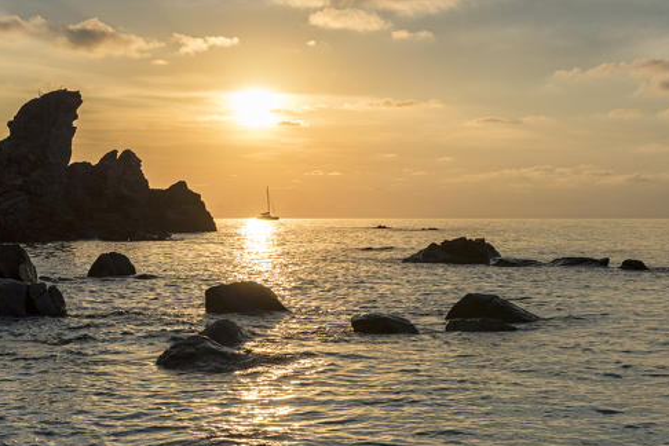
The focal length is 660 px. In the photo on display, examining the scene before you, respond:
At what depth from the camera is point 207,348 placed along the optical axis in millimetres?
18905

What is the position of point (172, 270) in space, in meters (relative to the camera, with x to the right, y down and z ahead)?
(-14.32, 4.24, 59.36)

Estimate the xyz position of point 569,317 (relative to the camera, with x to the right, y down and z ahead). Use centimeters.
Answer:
(1040, 419, 2884)

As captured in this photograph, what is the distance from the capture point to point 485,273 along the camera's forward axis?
5697 cm

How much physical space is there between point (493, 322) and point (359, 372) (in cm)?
909

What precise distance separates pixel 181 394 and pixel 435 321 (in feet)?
48.5

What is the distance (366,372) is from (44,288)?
1860cm

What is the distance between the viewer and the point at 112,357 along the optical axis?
20.2m

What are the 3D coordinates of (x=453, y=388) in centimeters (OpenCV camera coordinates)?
(285, 397, 1565)

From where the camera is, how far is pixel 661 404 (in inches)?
560

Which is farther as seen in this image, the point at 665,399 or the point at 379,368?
the point at 379,368

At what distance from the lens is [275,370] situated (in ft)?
59.0

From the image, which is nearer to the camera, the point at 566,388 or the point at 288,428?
the point at 288,428

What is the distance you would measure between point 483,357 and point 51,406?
11749mm

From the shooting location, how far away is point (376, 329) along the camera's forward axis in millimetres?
24429

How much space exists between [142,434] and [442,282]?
36.8 meters

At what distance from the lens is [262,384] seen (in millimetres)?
16286

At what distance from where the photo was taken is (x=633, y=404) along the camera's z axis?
46.6 feet

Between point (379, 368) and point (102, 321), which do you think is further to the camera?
point (102, 321)

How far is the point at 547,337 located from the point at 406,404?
1075 centimetres

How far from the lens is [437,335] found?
24.0 m

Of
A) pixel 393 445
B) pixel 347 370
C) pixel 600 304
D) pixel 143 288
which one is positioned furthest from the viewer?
pixel 143 288

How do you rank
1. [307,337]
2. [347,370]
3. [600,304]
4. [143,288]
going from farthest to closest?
[143,288] → [600,304] → [307,337] → [347,370]
